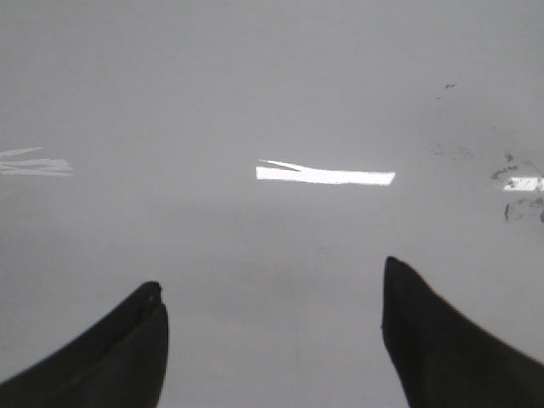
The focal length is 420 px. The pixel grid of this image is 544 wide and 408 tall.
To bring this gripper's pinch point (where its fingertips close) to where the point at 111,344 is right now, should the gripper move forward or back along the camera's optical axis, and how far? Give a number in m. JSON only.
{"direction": "back", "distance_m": 0.035}

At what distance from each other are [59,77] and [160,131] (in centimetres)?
10.3

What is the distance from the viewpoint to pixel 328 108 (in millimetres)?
369

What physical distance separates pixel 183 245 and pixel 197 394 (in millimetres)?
135

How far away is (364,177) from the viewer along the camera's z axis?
1.207ft

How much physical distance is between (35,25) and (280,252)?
0.300m

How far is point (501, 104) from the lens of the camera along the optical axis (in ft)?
1.198

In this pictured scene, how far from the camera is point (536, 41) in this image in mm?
364

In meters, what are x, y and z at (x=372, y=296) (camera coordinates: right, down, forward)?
(0.090, 0.089, 0.365)

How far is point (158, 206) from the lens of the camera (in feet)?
1.234

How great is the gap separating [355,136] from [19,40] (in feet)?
1.037

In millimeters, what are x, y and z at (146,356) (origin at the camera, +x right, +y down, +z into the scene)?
(-29, 38, 98)

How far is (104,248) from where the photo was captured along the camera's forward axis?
381 millimetres

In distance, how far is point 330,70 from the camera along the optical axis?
369 mm

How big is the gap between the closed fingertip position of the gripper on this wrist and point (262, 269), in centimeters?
25.6

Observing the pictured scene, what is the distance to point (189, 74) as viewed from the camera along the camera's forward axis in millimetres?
374

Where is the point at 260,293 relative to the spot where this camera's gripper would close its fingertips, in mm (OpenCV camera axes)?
(-11, 56, 254)

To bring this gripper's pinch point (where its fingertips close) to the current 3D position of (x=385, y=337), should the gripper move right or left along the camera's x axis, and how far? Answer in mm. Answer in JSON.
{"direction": "right", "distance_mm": 30}

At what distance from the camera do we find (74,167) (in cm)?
38.1

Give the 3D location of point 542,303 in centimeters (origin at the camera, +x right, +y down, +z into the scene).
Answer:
(23.4, 9.3, 36.1)

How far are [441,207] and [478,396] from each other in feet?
1.052

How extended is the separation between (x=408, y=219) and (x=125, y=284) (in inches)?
10.19
